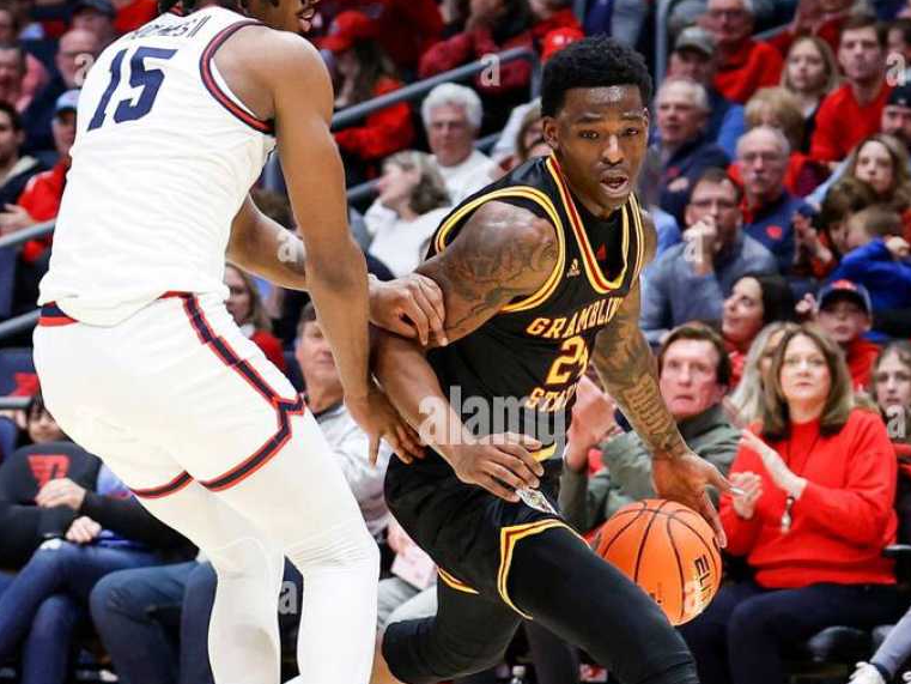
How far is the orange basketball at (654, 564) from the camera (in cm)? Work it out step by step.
Edges: (617, 511), (711, 601)
Actual size ≈ 27.8 cm
Apparent size = √((711 − 617)² + (601 − 511)²) = 130 px
Focal length ≈ 2370 px
Distance = focal length × actual size ÷ apparent size = 2370 × 27.8 ÷ 130 = 506.8 cm
